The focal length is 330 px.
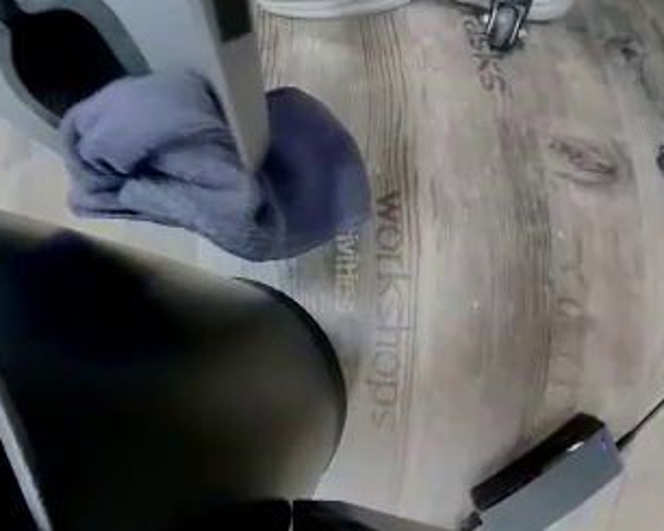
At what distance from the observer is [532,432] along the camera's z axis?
235 mm

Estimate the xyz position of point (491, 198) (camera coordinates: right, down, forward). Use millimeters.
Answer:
(130, -57, 273)

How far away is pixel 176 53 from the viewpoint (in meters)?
0.069

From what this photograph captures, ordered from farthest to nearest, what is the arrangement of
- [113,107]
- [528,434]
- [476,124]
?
[476,124], [528,434], [113,107]

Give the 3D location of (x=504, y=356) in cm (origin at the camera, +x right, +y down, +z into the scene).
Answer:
(13.8, 6.5, 25.0)

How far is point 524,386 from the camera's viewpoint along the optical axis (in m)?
0.243

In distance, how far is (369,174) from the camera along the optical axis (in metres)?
0.290

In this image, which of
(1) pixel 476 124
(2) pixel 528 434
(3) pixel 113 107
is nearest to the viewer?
(3) pixel 113 107

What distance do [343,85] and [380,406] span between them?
0.939 feet

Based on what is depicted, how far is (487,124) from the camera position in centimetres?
28.4

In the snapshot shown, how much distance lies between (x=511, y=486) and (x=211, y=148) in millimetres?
280

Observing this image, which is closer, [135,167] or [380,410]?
[135,167]

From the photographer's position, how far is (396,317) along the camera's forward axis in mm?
266

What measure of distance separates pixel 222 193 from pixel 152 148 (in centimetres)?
1.9

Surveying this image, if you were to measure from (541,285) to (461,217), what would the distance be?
0.269 feet

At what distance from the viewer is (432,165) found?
28.4cm

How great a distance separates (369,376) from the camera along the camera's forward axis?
259mm

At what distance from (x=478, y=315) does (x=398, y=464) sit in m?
0.136

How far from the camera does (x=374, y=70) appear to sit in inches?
12.06

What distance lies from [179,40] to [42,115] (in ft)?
0.221

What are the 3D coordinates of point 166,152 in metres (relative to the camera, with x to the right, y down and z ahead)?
(-0.036, -0.027, 0.069)

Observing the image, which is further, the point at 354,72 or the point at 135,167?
the point at 354,72

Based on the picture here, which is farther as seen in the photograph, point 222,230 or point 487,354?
point 487,354
